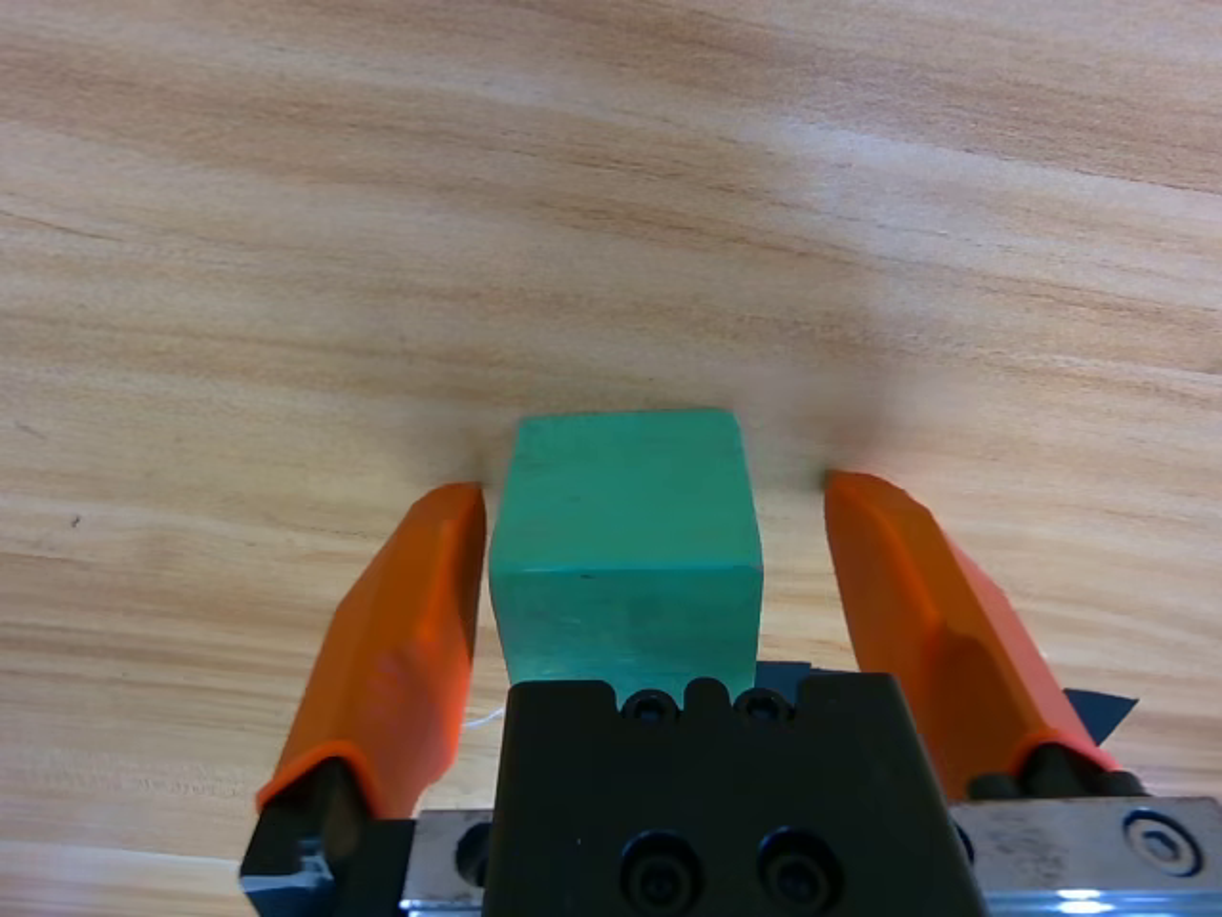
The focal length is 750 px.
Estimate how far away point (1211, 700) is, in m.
0.183
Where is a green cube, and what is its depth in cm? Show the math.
Pixel: (625, 564)
Edge pixels: (491, 556), (760, 556)
Apparent size = 760 − 491 = 269 px
Actual size ≈ 3.9 cm
Distance = focal length × actual size / apparent size = 750 × 3.9 / 269 = 10.9 cm
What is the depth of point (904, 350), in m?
0.130
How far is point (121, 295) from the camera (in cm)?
13.0
